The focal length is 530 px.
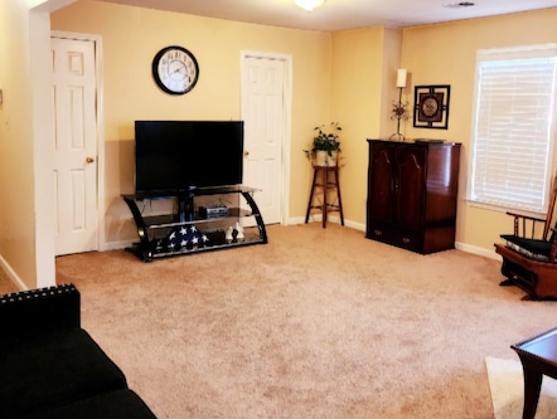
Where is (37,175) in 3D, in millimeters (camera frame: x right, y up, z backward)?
(-1644, 237, -3668)

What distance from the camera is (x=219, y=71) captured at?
227 inches

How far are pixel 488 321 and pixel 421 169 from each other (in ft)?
6.41

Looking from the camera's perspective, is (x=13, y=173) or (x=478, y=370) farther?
(x=13, y=173)

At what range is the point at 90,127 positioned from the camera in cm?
512

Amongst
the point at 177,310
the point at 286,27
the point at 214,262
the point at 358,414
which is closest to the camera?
the point at 358,414

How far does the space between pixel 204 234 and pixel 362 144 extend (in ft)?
7.04

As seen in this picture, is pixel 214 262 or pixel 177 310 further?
pixel 214 262

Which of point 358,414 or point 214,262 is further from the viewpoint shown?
point 214,262

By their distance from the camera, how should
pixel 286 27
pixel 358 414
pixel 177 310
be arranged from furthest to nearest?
pixel 286 27
pixel 177 310
pixel 358 414

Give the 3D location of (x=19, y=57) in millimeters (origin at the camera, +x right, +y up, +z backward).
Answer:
(-1828, 1080, -3743)

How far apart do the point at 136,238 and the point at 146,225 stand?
0.51 metres

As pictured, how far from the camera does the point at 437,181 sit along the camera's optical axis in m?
5.38

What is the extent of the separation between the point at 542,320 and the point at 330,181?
3.40 meters

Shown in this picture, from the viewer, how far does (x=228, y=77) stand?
5.84 m

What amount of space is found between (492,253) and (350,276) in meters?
1.67

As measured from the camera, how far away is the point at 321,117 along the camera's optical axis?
6.67 m

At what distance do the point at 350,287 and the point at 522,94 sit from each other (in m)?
2.46

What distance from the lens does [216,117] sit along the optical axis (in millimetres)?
5823

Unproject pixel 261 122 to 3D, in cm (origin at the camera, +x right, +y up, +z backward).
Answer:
(-20, 103, -622)

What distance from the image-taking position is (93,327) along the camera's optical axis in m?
3.55

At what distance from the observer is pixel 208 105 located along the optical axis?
5.76 meters

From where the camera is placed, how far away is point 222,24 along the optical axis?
569cm
